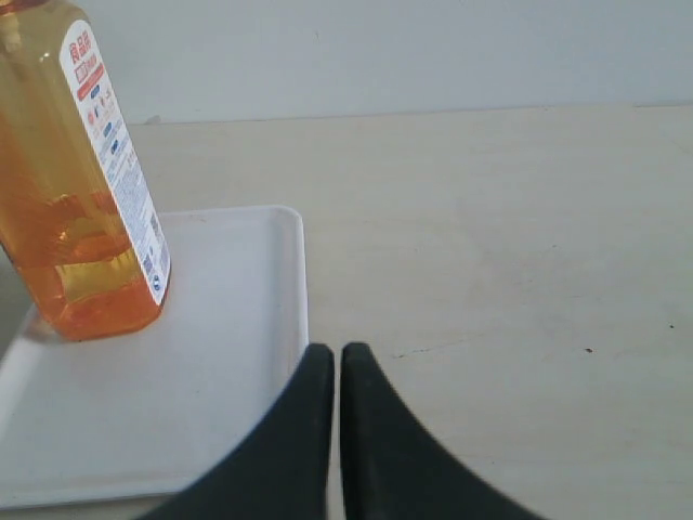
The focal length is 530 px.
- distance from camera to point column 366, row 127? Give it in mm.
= 641
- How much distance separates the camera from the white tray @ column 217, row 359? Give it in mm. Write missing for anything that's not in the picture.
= 350
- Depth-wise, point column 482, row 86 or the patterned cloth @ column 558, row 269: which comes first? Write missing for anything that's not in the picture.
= missing
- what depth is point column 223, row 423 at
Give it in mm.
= 311
